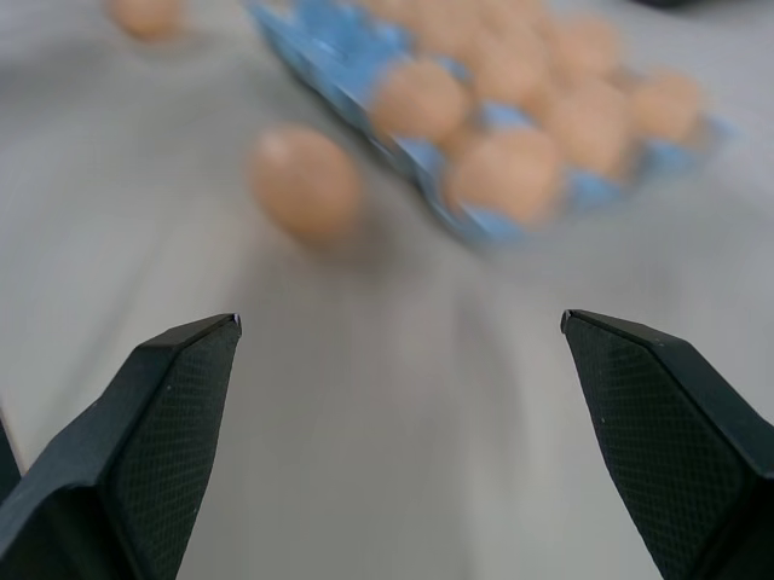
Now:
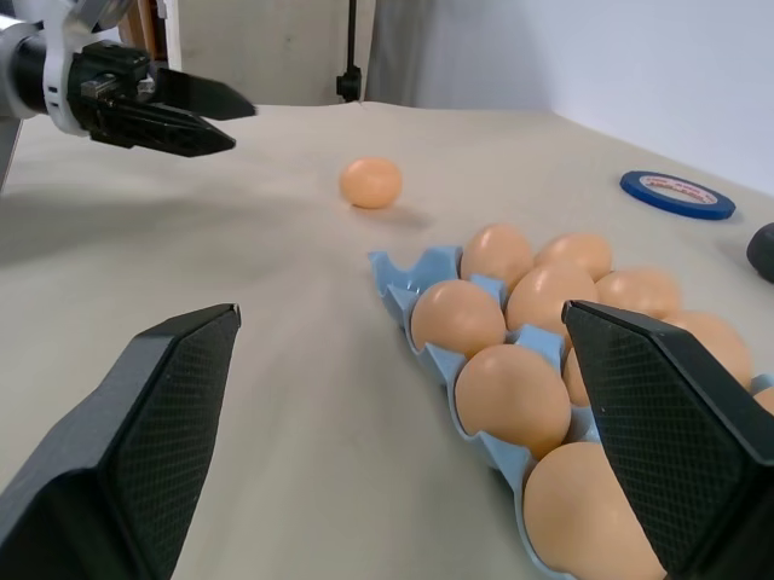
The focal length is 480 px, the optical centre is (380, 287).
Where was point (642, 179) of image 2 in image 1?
out of view
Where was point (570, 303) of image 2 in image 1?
on the gripper
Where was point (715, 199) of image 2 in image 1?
out of view
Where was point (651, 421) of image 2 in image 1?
on the gripper
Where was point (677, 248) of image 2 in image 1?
out of view
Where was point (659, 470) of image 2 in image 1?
on the gripper
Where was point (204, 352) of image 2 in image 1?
on the gripper
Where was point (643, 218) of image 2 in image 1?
out of view
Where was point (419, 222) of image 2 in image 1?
out of view
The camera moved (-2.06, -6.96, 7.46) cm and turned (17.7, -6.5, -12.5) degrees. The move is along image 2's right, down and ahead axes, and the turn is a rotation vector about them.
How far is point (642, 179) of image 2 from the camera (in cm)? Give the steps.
Same point in image 1: out of view, so can't triangulate
Depth ≈ 57.2 cm
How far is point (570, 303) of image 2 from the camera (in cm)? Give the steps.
Same point in image 1: it moves with the camera, so can't triangulate
Depth ≈ 10.2 cm
